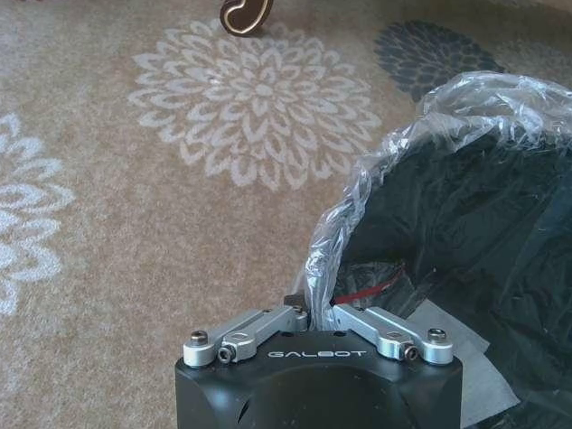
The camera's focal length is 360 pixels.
Input: Which of these is closer to the viewer: the spot at column 342, row 32 or the spot at column 166, row 237?
Output: the spot at column 166, row 237
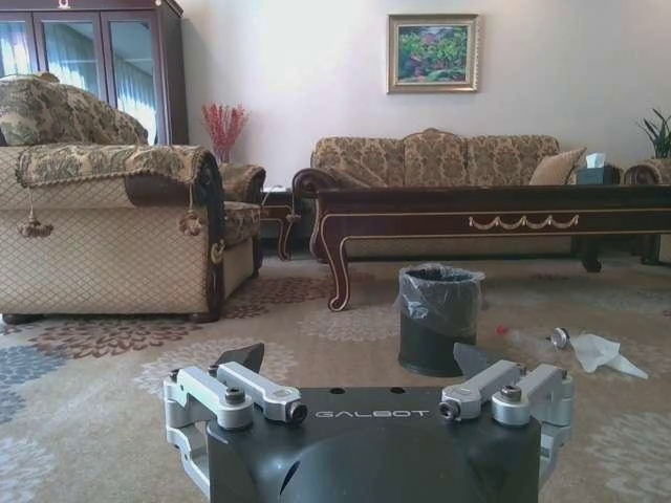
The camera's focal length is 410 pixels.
Input: Which of these is closer to the viewer: the spot at column 622, row 56 or the trash bin located at column 439, row 318?
Output: the trash bin located at column 439, row 318
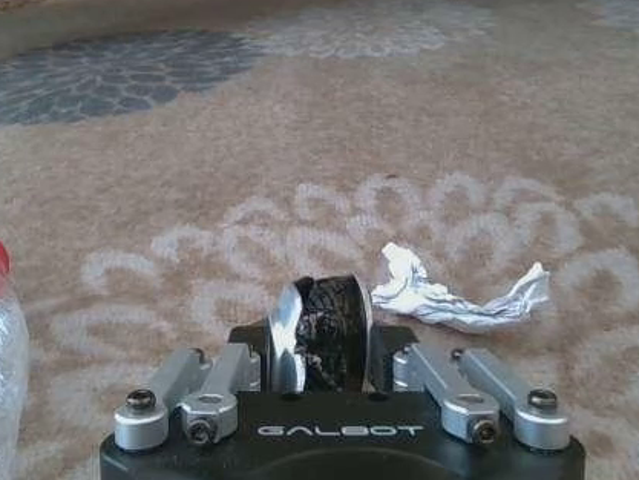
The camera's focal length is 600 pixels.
Input: Which of these is closer to the viewer: the spot at column 40, row 388 or the spot at column 627, row 453?
Output: the spot at column 627, row 453
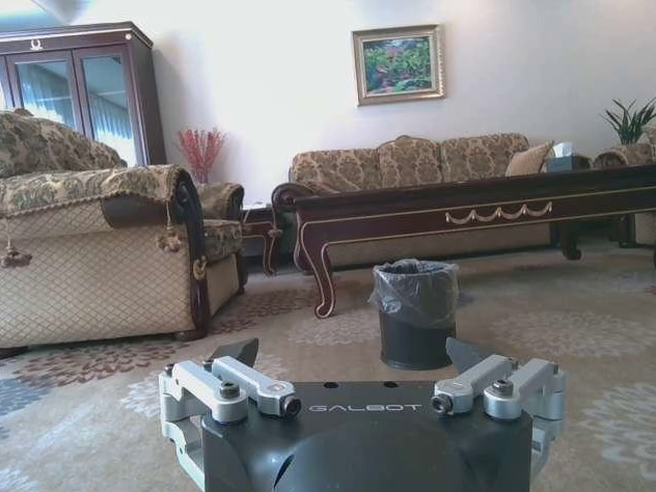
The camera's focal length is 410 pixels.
Input: Which of these is closer to the viewer: the bin located at column 414, row 315 or the spot at column 357, row 151?
Output: the bin located at column 414, row 315
